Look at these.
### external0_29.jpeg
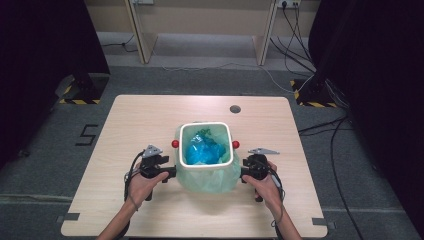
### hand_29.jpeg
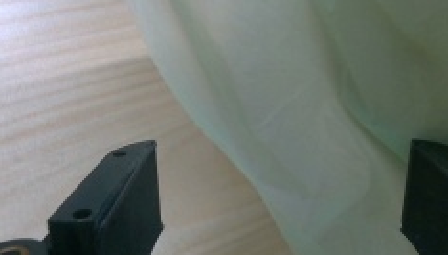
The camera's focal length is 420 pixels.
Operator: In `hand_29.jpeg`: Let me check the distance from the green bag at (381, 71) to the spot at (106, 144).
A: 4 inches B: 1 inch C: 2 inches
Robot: A
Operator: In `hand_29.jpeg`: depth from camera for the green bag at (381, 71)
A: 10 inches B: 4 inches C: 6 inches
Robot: B
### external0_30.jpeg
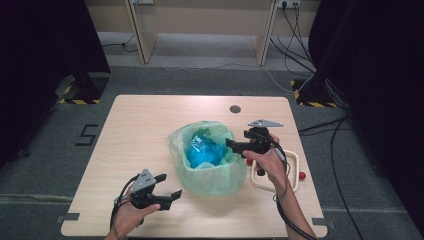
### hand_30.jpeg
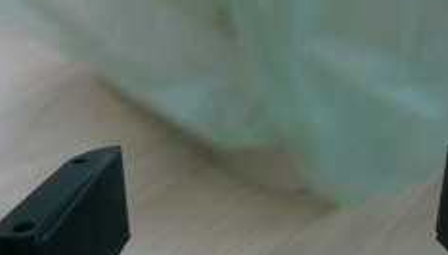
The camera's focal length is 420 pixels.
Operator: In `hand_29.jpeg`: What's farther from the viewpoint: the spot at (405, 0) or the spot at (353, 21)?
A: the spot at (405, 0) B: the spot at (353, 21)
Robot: B
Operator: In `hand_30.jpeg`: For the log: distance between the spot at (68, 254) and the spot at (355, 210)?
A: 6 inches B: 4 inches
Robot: A
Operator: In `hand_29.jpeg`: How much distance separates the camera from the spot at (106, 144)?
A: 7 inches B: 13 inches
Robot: A
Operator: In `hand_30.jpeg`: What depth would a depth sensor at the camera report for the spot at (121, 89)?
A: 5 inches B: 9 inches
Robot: B
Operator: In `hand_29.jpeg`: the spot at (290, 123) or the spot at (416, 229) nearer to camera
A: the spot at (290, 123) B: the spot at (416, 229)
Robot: B
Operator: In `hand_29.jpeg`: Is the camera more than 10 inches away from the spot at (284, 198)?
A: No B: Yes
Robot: A
